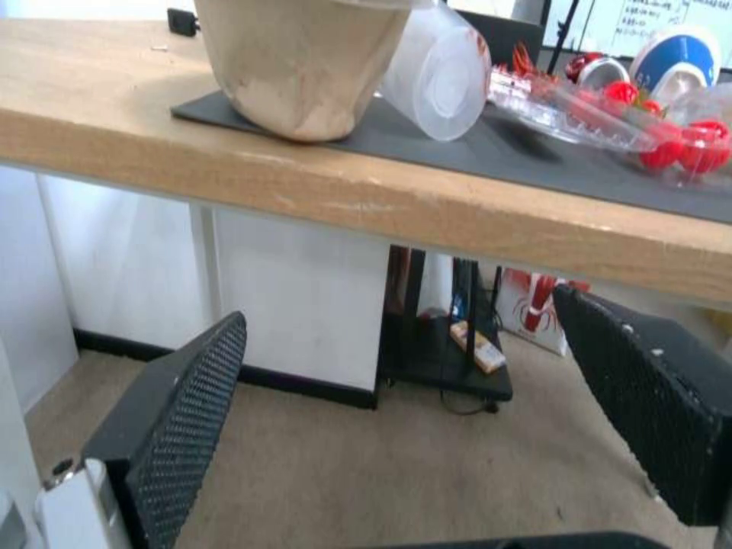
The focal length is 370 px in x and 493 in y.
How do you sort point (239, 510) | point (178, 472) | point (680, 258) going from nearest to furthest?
1. point (178, 472)
2. point (680, 258)
3. point (239, 510)

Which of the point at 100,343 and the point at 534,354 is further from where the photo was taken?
the point at 534,354

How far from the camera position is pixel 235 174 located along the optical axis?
0.601 feet

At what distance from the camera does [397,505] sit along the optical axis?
878 mm

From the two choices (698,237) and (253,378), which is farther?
(253,378)

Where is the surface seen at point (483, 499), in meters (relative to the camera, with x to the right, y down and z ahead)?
(0.286, 0.399, 0.920)

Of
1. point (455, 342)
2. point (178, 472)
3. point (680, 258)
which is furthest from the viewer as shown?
point (455, 342)

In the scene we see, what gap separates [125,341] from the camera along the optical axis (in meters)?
1.08

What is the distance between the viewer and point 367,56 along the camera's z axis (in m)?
0.17

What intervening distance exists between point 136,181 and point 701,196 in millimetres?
326

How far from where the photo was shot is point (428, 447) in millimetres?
1010

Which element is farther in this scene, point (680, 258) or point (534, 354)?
point (534, 354)

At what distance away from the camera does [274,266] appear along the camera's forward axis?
94.4cm

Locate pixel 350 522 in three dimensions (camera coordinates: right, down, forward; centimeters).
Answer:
(-3.8, 40.2, 83.4)

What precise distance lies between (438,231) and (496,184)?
0.140ft

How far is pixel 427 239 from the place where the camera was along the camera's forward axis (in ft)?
0.60

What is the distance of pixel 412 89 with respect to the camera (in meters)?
0.23

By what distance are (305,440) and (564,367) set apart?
37.46 inches

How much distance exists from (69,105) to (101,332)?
1.08 m

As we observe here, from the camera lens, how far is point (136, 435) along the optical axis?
0.07 meters

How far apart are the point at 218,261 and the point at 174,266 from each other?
0.13m

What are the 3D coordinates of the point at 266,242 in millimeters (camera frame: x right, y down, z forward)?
(-250, -76, 921)

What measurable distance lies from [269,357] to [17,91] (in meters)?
0.88
